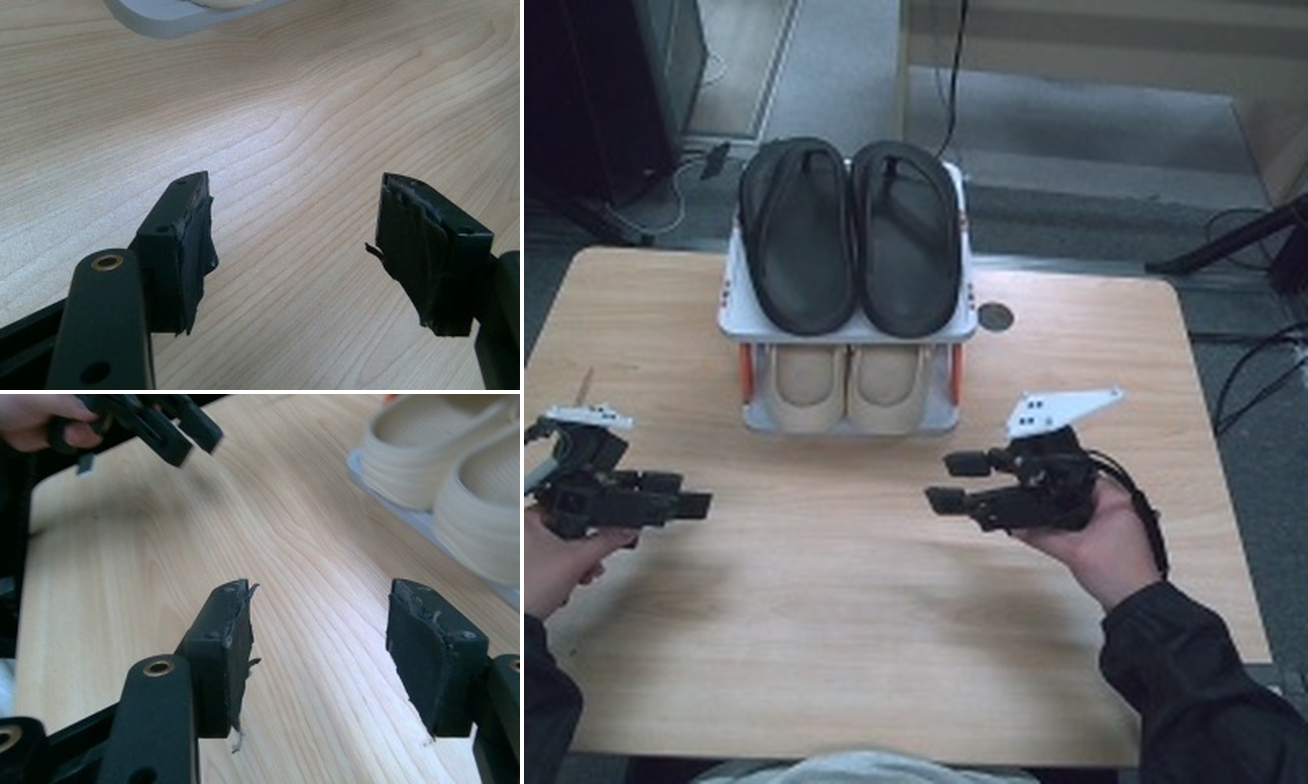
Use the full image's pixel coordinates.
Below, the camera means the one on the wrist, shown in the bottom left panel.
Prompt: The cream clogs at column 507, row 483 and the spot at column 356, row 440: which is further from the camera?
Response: The spot at column 356, row 440.

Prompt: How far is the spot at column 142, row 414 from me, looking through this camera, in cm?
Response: 26.1 centimetres.

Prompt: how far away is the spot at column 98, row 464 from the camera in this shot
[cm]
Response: 47.9 centimetres.

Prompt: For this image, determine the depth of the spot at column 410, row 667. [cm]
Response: 8.5 centimetres.

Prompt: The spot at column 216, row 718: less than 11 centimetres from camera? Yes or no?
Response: Yes.

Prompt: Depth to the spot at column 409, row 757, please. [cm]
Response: 17.2 centimetres.

